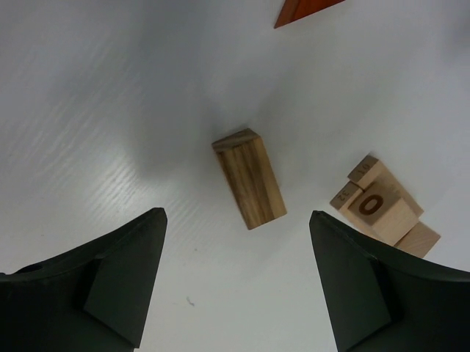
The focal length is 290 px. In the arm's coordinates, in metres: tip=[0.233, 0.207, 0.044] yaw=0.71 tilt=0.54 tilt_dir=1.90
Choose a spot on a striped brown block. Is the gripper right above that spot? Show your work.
Striped brown block: pixel (250, 179)
Going straight down, the gripper lands at: (215, 178)
Gap right in the picture ~ 0.018 m
Gap up in the picture ~ 0.008 m
Picture right, in the arm's axes = (cos(yaw), sin(yaw)) = (cos(0.71), sin(0.71)) = (0.758, 0.652)
Picture up, in the arm's axes = (-sin(yaw), cos(yaw)) = (-0.652, 0.758)
Move = gap right * picture right + gap up * picture up = 0.018 * (0.758, 0.652) + 0.008 * (-0.652, 0.758) = (0.008, 0.018) m
New position = tip + move = (0.233, 0.207) + (0.008, 0.018) = (0.241, 0.225) m
Length of the move = sqrt(0.008**2 + 0.018**2) = 0.01970 m
Lined up (within 0.02 m)? 0.01970 < 0.02, so yes
